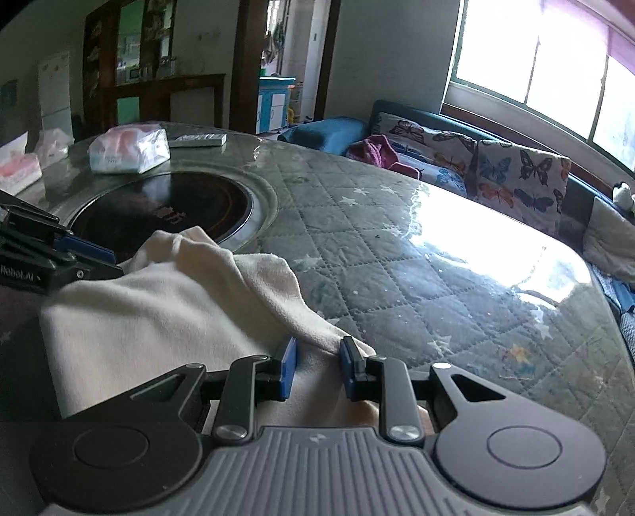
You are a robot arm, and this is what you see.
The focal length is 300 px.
Input: Find any table and give the pixel. Answer skip if you can't see it.
Output: column 437, row 278
